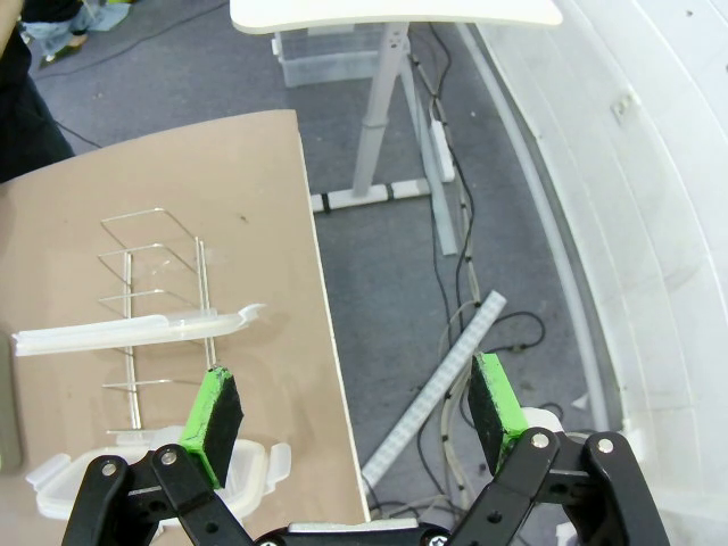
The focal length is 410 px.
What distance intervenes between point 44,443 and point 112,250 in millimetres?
238

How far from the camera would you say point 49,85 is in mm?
1464

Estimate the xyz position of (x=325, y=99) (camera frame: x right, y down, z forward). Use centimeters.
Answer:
(-15.1, -72.9, 154.5)

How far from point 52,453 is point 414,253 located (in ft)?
3.98

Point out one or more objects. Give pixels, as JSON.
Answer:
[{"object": "wire rack", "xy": [129, 280]}]

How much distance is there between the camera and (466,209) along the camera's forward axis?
146.2cm

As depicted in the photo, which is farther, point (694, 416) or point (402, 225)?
point (402, 225)

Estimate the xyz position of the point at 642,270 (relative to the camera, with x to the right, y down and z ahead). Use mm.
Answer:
(862, -38, 1085)

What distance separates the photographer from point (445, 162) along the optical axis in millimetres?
1479

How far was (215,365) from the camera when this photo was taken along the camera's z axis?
38.5 cm

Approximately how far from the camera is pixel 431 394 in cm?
125.9

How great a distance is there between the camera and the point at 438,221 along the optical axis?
4.713 ft

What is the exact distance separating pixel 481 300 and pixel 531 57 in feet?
3.25

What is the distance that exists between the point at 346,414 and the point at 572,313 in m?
1.27

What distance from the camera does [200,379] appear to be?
38.0 cm

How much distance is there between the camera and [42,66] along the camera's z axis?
4.907 ft

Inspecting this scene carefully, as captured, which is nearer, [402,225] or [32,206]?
[32,206]

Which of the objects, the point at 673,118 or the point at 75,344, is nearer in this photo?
the point at 75,344
